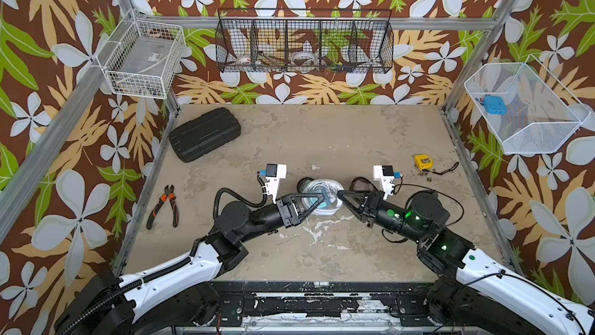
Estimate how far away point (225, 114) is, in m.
1.13
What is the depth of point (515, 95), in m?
0.89
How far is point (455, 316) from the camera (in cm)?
63.4
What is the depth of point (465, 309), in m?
0.61
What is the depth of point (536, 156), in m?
0.80
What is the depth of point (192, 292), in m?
0.64
